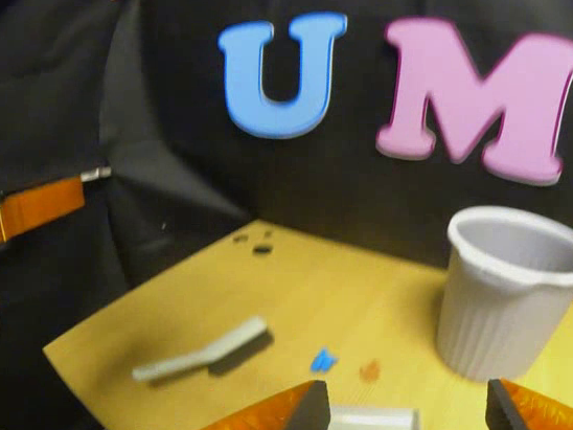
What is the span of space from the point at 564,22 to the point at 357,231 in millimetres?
687

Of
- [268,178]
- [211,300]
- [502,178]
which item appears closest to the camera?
[502,178]

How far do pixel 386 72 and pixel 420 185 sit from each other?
0.268 metres

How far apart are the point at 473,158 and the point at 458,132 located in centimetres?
6.3

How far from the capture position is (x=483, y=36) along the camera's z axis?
40.6 cm

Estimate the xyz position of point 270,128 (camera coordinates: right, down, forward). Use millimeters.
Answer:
(-49, -228, 771)

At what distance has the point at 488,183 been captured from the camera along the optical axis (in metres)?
0.535

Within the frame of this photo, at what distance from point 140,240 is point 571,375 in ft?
3.994

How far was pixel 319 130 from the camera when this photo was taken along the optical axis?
0.713m

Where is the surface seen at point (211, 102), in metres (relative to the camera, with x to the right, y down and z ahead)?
(-0.221, -0.332, 0.840)

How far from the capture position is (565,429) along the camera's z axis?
0.059 m

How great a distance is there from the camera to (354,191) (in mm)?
750

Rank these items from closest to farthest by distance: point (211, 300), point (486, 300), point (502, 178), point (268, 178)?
point (486, 300), point (502, 178), point (211, 300), point (268, 178)

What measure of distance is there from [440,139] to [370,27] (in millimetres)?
281

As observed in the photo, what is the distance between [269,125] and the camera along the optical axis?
2.520 feet

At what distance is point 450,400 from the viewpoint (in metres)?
0.373

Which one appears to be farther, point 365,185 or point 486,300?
point 365,185

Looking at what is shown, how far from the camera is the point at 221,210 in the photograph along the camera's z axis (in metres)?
1.070

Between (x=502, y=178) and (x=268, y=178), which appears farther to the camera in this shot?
(x=268, y=178)

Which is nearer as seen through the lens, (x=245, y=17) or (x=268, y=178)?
(x=245, y=17)

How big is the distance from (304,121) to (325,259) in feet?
1.228

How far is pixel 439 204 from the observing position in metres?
0.626

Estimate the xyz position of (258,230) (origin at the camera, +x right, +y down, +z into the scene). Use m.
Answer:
(-0.085, 0.051, 1.008)
